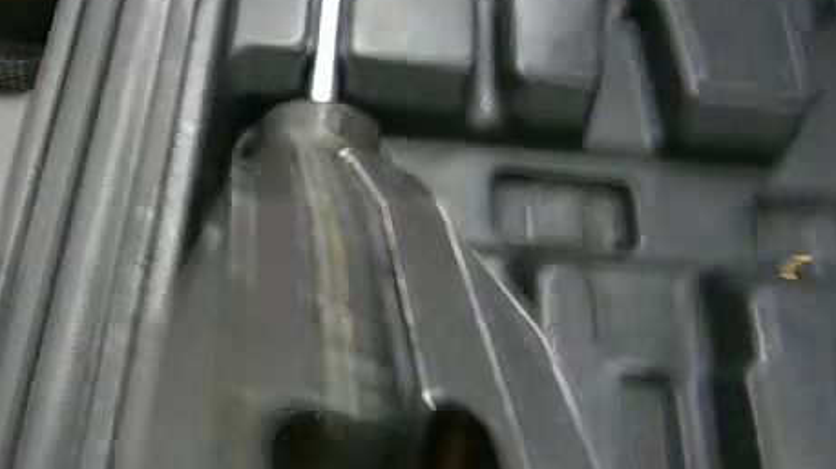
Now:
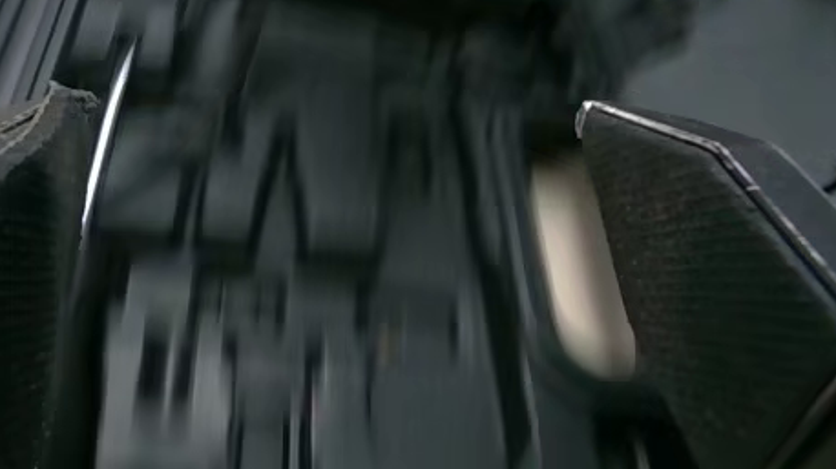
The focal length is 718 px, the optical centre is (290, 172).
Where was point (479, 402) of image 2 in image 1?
out of view
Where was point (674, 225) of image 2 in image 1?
on the gripper
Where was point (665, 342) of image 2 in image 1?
on the gripper
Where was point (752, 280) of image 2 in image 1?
on the gripper
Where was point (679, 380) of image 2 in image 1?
on the gripper
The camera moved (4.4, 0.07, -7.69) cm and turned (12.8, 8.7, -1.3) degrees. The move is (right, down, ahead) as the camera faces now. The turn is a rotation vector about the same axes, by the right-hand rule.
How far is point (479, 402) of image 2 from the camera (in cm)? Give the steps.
Same point in image 1: out of view, so can't triangulate
Depth ≈ 19.4 cm
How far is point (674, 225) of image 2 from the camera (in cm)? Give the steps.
Same point in image 1: it moves with the camera, so can't triangulate
Depth ≈ 7.8 cm
